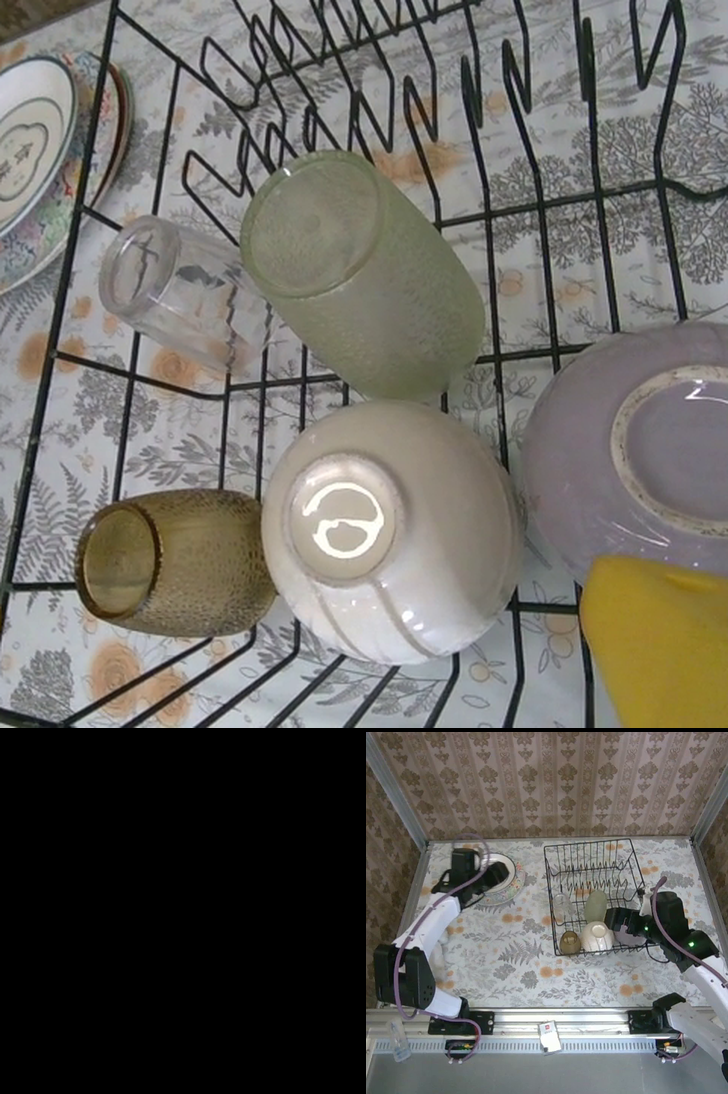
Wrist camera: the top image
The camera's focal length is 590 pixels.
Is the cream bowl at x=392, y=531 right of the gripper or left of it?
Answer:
right
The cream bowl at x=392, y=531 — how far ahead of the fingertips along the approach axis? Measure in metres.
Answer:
0.10 metres
